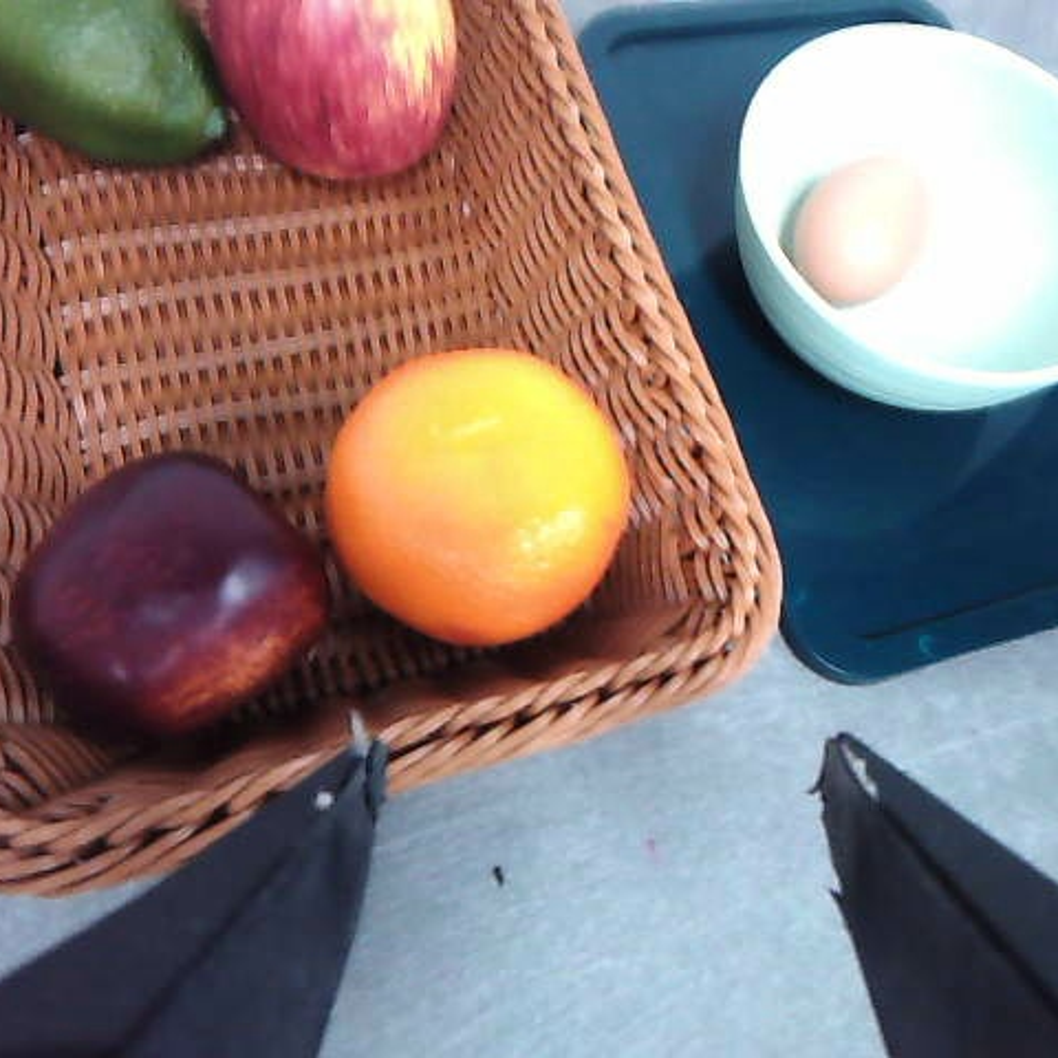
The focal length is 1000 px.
gripper opening for the orange (millimeters):
73
distance from camera to the red apple seen at (x=342, y=82) (millimeters):
280
range the orange seen at (x=479, y=472) to the red apple seen at (x=342, y=82) (millimeters):
127
